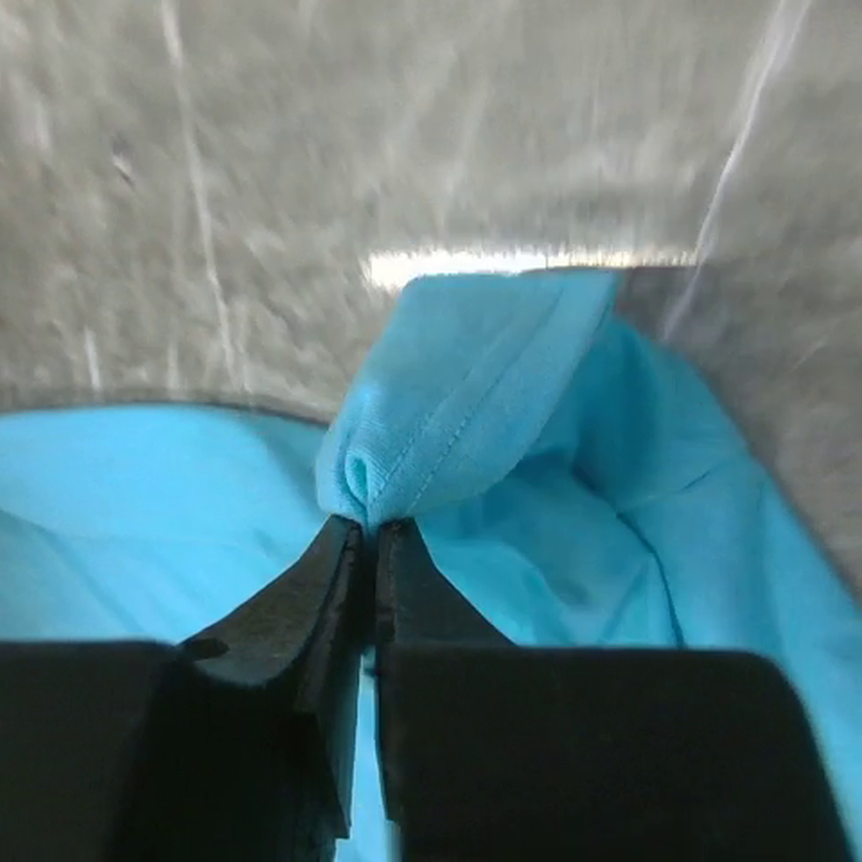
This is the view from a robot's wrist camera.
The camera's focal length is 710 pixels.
Input: Along the approach vector, what's the offset from the TCP to the fabric located at column 584, row 489?
Output: Around 35 millimetres.
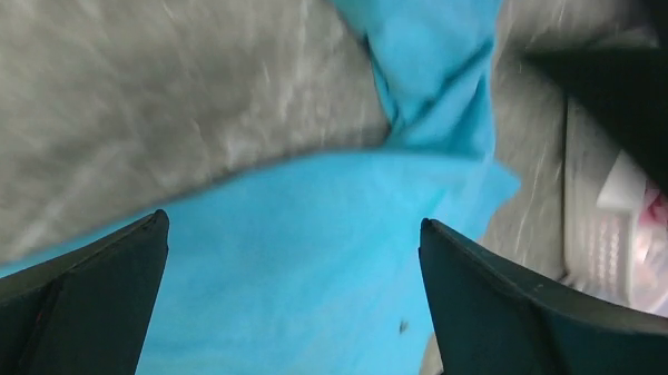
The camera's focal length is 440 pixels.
Input: Along the approach vector, what's the offset from the TCP to the fabric located at column 293, row 283?
Output: Around 59 millimetres.
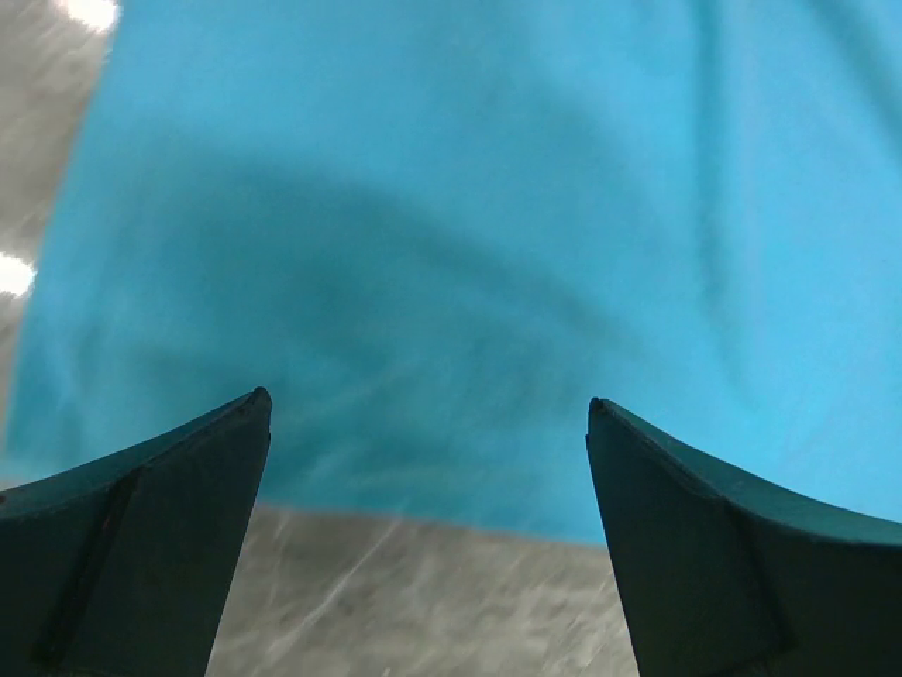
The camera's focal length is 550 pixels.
Input: Along the approach vector, what's the offset from the TCP to the fabric located at column 443, row 222?
Output: Around 57 millimetres.
